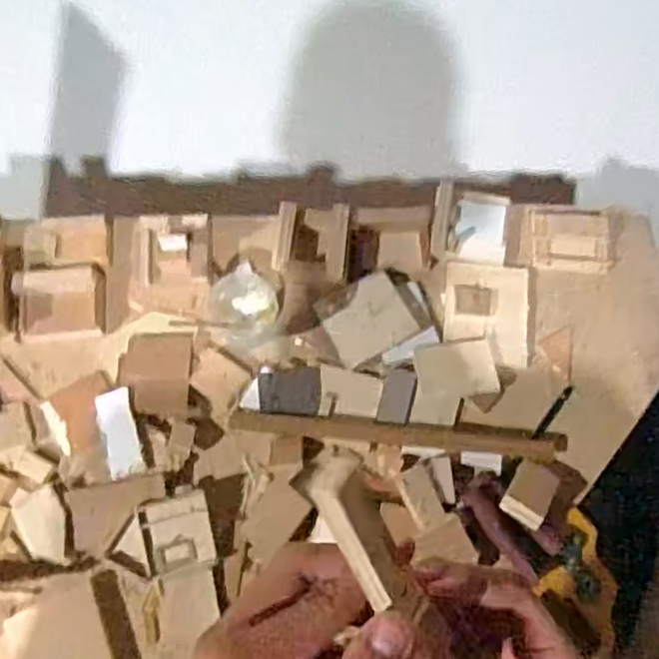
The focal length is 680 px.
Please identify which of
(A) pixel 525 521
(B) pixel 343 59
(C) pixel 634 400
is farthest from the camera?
(B) pixel 343 59

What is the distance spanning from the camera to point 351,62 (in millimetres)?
1145

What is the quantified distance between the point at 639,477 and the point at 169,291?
1.688 feet

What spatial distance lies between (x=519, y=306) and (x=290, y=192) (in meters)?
0.615

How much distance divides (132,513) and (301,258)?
309 millimetres

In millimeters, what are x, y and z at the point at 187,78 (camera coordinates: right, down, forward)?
(-247, -435, 1182)

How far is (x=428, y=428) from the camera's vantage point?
68.8cm

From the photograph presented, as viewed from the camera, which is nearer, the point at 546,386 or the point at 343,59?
the point at 546,386

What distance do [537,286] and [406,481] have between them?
0.890ft

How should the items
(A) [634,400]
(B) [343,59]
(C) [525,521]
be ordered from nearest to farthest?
(C) [525,521], (A) [634,400], (B) [343,59]

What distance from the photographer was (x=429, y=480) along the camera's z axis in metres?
0.654

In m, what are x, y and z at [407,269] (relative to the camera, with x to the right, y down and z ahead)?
(0.086, -0.066, 0.750)

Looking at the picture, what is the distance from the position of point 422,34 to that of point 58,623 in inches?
39.30

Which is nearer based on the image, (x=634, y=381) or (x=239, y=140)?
(x=634, y=381)

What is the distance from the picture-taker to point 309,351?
28.17 inches

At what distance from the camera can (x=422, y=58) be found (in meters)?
1.150

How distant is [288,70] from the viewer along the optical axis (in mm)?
1167

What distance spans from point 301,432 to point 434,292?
0.212 meters

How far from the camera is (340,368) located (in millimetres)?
705

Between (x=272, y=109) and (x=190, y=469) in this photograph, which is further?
(x=272, y=109)

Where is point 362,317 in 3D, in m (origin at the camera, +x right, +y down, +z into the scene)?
(0.035, -0.013, 0.722)

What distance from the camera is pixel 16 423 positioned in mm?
673

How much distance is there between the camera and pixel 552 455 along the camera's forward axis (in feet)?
2.246
